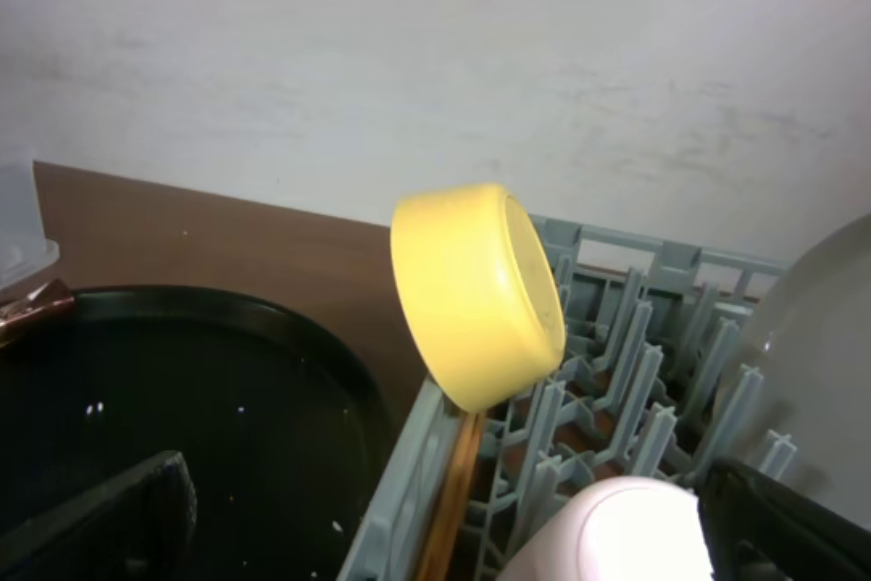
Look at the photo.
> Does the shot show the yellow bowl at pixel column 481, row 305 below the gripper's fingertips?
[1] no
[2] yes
1
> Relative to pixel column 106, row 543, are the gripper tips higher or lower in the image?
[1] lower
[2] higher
2
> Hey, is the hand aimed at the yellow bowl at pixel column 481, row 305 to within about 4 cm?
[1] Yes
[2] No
1
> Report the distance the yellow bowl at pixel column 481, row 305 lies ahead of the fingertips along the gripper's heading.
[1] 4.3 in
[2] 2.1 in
1
